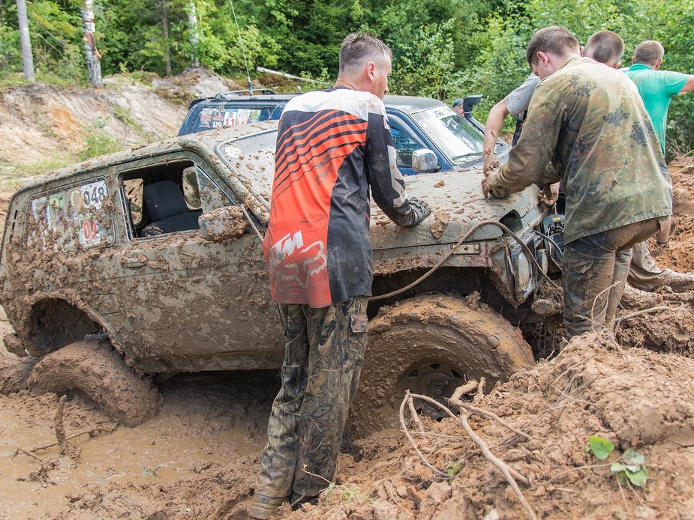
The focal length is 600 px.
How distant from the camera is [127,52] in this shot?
19.0 metres

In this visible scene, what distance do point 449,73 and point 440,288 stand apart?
14381mm

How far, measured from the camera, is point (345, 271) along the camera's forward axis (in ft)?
9.65

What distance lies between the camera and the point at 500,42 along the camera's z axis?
12.7 meters

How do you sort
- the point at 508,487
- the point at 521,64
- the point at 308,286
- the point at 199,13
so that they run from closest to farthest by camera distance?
1. the point at 508,487
2. the point at 308,286
3. the point at 521,64
4. the point at 199,13

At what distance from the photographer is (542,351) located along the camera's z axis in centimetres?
386

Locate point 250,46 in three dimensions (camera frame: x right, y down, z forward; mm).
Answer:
(-2879, -6371, 17976)

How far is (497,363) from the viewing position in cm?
314

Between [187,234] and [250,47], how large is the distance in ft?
50.9

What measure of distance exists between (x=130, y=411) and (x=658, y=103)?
4.85 meters

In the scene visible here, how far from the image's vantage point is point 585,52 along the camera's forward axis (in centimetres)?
495

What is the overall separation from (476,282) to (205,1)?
1680cm

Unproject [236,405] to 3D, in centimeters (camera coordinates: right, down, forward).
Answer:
(-84, 111, 460)

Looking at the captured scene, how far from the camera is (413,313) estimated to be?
10.9 feet

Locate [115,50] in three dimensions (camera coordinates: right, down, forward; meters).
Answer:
(-7.08, -6.42, 18.59)

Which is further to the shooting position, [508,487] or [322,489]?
[322,489]

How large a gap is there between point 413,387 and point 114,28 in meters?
18.7

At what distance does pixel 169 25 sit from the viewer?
59.8ft

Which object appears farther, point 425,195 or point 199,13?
point 199,13

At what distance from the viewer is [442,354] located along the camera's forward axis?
330cm

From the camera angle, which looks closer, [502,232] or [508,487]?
[508,487]

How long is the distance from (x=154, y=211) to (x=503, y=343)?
3.08 metres

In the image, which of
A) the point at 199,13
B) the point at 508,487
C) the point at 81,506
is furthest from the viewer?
the point at 199,13
